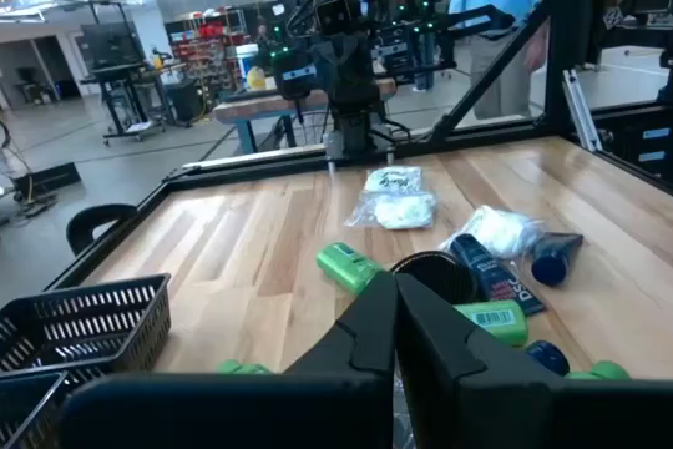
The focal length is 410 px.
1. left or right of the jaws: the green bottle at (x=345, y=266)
left
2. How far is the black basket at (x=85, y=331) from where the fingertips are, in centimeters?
39.7 centimeters
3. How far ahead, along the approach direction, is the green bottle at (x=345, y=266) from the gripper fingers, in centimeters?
26.5 centimeters
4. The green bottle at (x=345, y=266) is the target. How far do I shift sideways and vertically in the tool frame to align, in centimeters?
left 2.1 centimeters, down 11.6 centimeters
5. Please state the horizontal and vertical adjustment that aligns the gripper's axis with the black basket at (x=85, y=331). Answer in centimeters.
left 27.2 centimeters, down 17.0 centimeters
